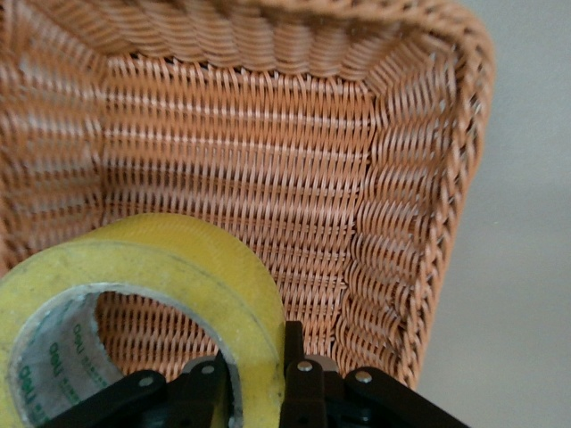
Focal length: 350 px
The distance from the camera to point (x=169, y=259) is 11cm.
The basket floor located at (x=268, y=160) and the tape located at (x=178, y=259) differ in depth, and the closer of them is the tape.
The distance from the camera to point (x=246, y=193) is 23cm.
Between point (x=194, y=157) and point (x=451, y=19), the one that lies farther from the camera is point (x=194, y=157).
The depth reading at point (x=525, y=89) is 22cm.
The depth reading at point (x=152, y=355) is 25cm.
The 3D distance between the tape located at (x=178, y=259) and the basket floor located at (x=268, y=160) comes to 12cm.
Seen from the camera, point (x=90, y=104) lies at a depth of 20cm.
